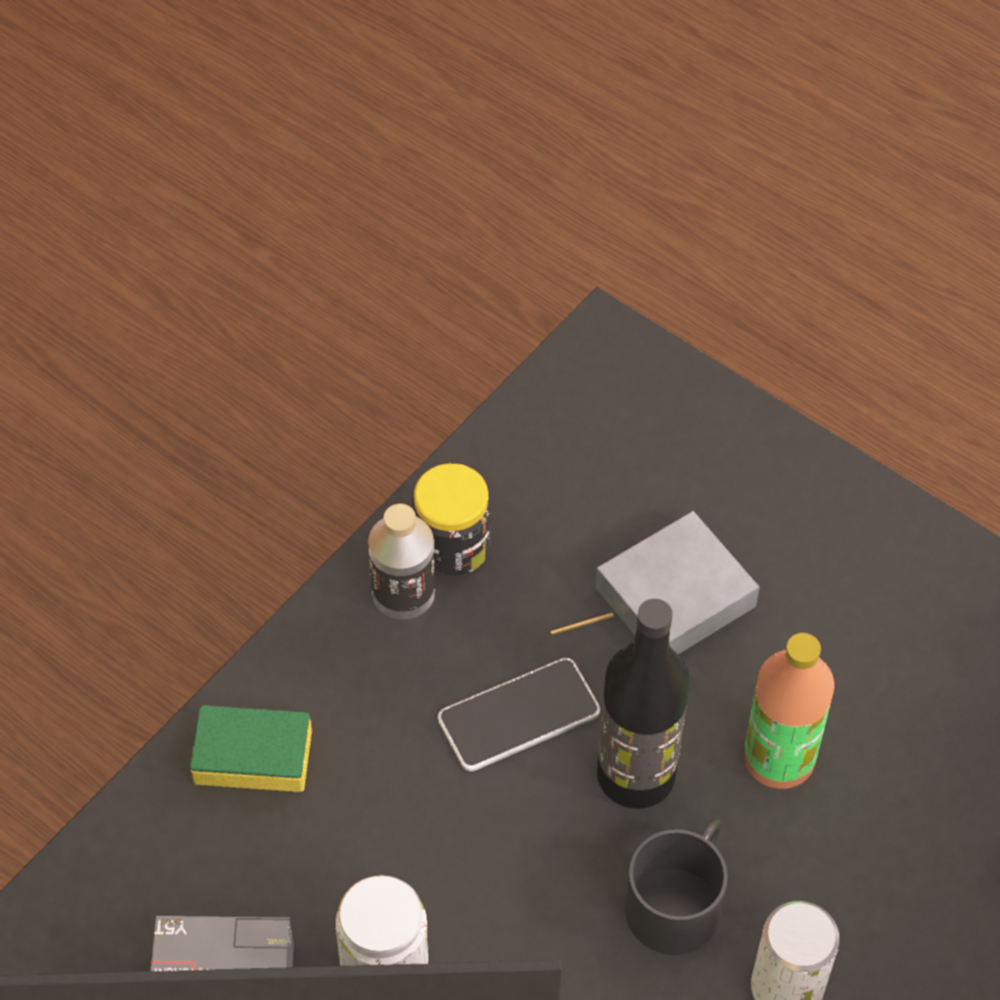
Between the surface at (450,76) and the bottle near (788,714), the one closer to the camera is the bottle near (788,714).
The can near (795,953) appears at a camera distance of 210 cm.
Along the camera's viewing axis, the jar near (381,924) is 211 cm out.
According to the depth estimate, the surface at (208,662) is 339 cm from the camera.
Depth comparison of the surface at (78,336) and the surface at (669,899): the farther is the surface at (78,336).
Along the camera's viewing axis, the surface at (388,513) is 233 cm out.
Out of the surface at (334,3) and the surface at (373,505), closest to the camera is the surface at (373,505).
